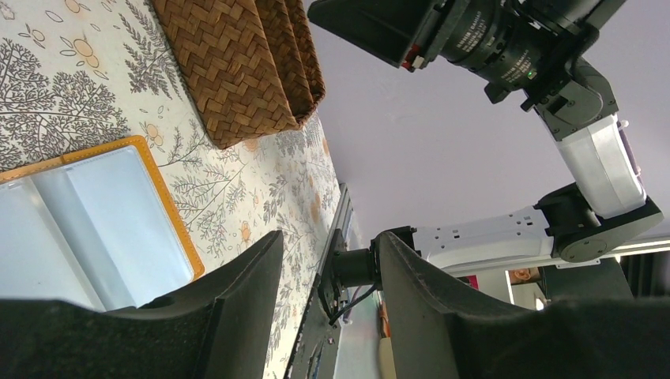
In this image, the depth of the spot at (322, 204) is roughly 0.631 metres.
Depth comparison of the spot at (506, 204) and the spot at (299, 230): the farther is the spot at (506, 204).
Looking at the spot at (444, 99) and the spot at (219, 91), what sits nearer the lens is the spot at (219, 91).
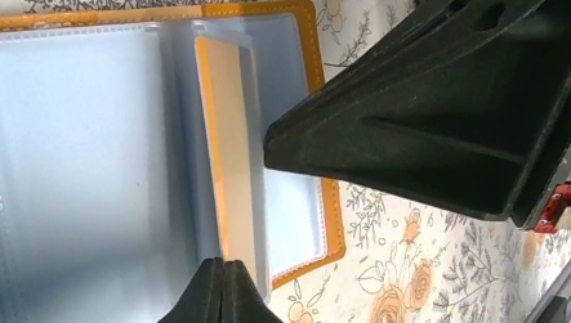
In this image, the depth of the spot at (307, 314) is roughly 0.233 metres.
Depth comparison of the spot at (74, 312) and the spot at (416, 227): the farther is the spot at (416, 227).
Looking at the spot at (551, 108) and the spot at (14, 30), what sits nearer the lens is the spot at (14, 30).
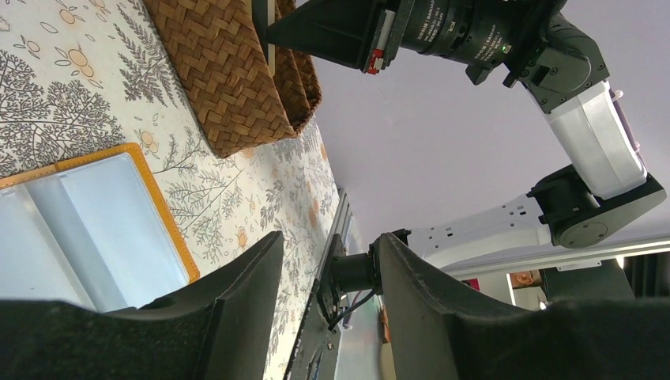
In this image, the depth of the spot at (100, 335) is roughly 0.038 metres.
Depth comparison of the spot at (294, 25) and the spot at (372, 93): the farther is the spot at (372, 93).
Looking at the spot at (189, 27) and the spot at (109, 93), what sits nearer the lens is the spot at (109, 93).
